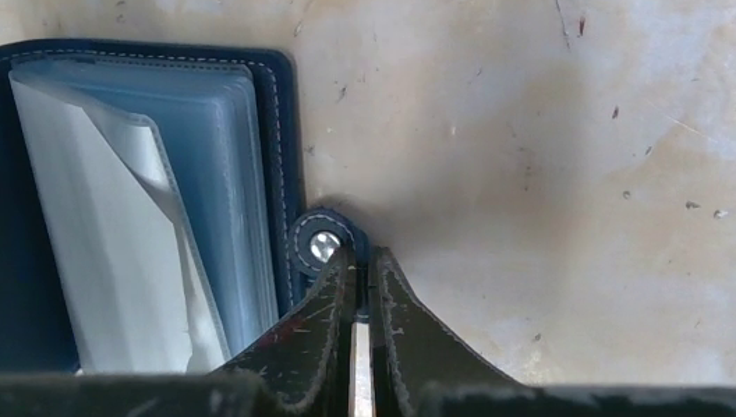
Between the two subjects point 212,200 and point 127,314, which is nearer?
point 212,200

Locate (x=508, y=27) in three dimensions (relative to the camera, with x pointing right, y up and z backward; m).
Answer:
(0.028, 0.037, -0.119)

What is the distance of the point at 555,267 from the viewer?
5.43 inches

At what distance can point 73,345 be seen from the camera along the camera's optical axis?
179 millimetres

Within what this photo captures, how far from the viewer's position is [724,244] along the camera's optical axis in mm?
122

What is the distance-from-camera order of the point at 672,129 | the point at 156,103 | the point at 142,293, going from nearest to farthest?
the point at 672,129, the point at 156,103, the point at 142,293

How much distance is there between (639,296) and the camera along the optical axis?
134mm

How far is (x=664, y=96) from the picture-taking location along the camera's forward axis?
0.114 metres

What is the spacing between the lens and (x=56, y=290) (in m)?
0.170

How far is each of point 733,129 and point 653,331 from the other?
50 millimetres

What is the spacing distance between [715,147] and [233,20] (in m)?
0.108

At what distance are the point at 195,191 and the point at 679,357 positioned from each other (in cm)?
11.8

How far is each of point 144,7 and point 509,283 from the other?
112mm

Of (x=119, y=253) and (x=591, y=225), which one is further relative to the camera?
(x=119, y=253)

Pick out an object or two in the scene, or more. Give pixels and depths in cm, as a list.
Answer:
- pale blue inner sleeves (209, 186): 14.2 cm

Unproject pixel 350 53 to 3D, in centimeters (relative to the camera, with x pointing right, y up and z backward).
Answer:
(-0.4, 3.5, -13.3)

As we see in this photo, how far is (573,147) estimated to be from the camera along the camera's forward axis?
125 mm

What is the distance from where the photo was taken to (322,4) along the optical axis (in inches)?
5.14
